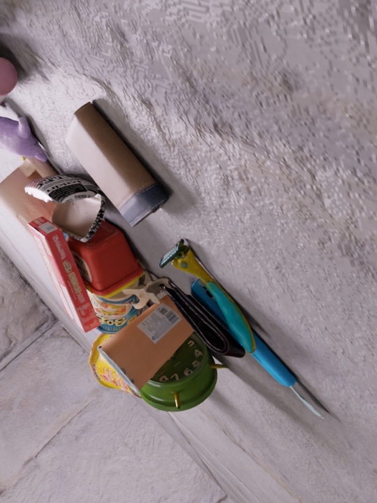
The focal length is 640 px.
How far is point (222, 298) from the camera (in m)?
0.631
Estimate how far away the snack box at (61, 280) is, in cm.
85.8
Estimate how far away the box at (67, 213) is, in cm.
81.7
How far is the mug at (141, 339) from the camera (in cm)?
83.6
